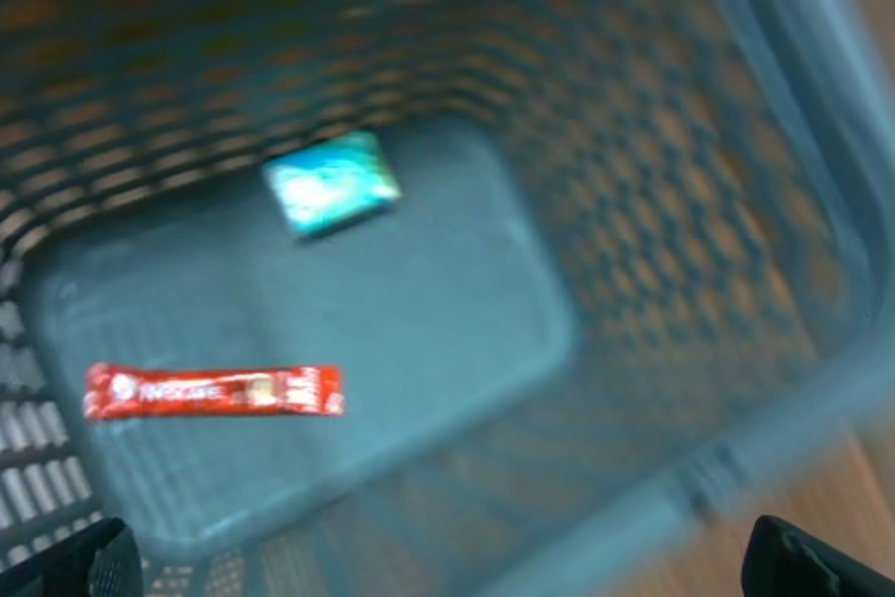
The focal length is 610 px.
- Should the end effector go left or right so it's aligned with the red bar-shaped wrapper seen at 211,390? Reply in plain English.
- The lateral correction needed for the red bar-shaped wrapper seen at 211,390 is to the left.
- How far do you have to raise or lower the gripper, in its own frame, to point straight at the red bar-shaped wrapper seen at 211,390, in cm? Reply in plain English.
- In the gripper frame, the vertical correction needed to align with the red bar-shaped wrapper seen at 211,390 is 13.4 cm down.
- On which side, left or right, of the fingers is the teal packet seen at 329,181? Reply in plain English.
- To center on the teal packet seen at 329,181, the arm must translate left.
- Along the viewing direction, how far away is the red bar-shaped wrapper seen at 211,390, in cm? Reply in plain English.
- The distance between the lens and the red bar-shaped wrapper seen at 211,390 is 39.7 cm.
